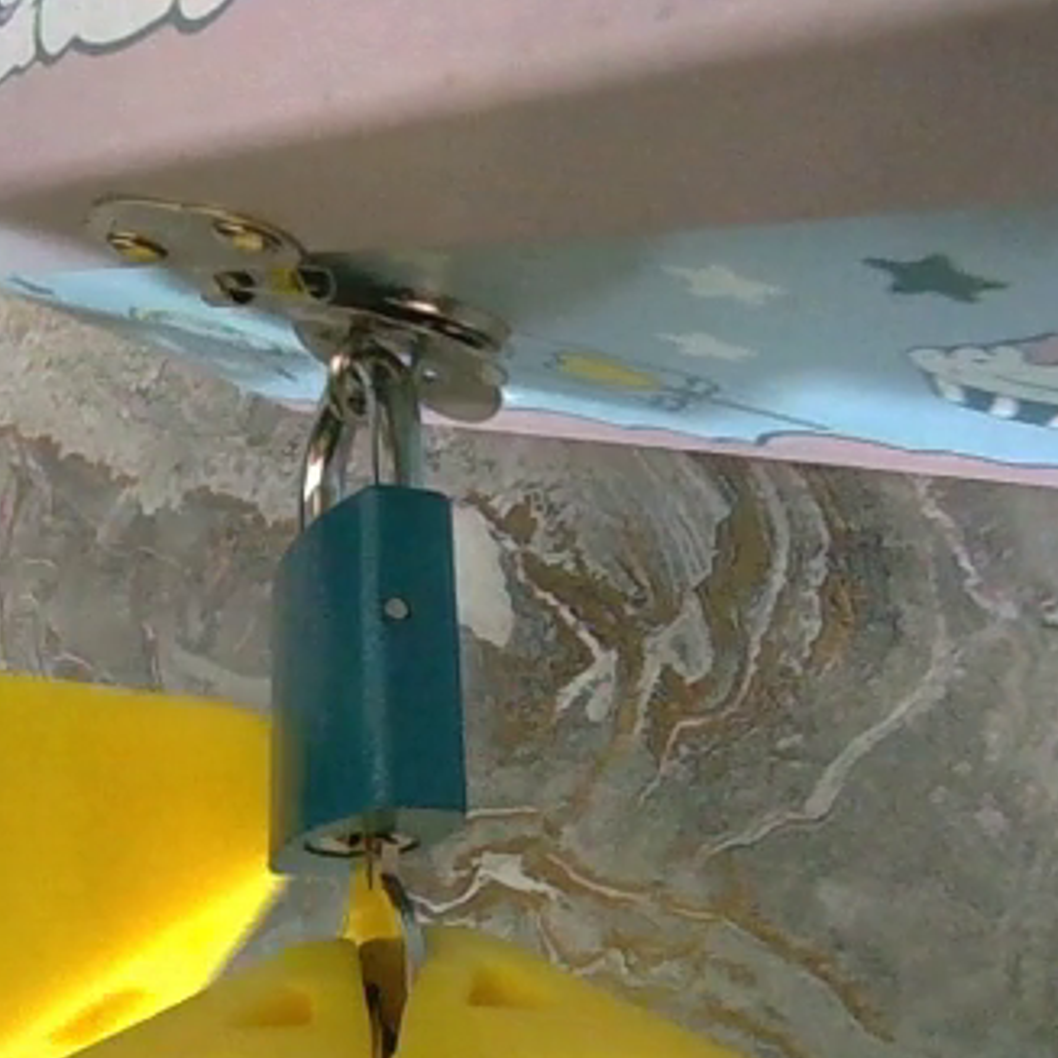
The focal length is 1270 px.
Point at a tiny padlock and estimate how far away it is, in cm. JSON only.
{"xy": [367, 771], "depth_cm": 8.5}
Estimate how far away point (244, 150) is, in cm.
7.6
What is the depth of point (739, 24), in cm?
5.0
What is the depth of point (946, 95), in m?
0.051
